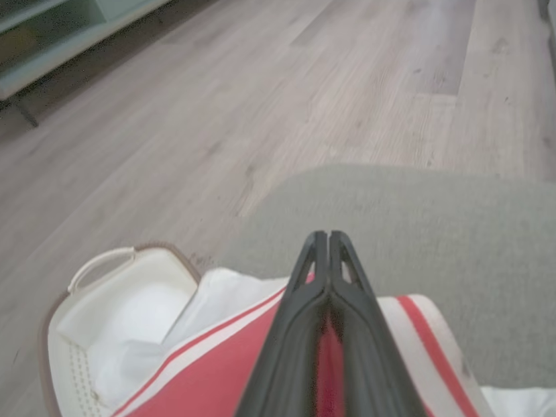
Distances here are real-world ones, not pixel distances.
[request] Please give distance of the point at <436, 224> from the point at <219, 100>.
[reply] 3.6 feet
[request] Pick the farther one: the point at <297, 82> or the point at <13, 125>.
[reply] the point at <13, 125>
[request] How much is the distance from the point at <96, 61> to the point at <518, 365>?
[reply] 6.8 feet
[request] From this vantage point, how far off is the point at <219, 100>?
[reply] 4.0 feet
[request] Please compare the point at <182, 17> and the point at <518, 365> and say which is nearer to the camera.
[reply] the point at <518, 365>
[request] distance from the point at <13, 125> to the point at <182, 17>?
[reply] 3.5 feet
[request] is the camera less than 0.4 feet away from the point at <436, 224>
Return a boolean.
[reply] false
